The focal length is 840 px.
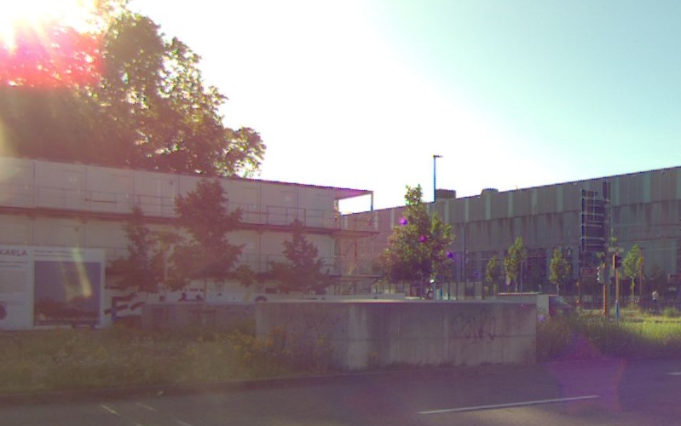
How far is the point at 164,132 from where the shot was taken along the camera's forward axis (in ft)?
220

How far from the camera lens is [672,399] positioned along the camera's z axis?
33.4ft

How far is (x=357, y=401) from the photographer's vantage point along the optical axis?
10333 millimetres

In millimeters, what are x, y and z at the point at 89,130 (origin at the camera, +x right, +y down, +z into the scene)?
(-15118, -4714, 56545)

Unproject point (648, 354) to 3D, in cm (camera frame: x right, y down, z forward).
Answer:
(617, 271, 1602)

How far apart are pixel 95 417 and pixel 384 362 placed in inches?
202

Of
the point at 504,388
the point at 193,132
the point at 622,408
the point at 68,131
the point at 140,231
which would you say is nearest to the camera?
the point at 622,408

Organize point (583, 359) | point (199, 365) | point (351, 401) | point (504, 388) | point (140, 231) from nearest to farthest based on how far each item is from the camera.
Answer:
point (351, 401) → point (504, 388) → point (199, 365) → point (583, 359) → point (140, 231)

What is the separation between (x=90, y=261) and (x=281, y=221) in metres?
11.8

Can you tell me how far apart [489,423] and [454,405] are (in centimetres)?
116

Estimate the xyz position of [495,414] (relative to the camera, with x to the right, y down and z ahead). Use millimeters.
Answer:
(1735, 2174, 9177)

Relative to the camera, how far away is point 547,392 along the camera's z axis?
10.8 m

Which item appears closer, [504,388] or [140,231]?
[504,388]

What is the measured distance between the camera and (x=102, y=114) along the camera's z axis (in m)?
64.0

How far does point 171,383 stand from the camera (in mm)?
11650

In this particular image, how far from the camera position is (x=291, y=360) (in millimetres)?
13953

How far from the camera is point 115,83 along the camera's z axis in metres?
55.8

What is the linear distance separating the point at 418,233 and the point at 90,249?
20.1m

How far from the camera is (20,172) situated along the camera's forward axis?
155 ft

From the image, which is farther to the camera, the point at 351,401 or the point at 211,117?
the point at 211,117

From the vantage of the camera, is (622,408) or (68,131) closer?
(622,408)

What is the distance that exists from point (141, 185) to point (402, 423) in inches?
1692

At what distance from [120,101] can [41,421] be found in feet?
161
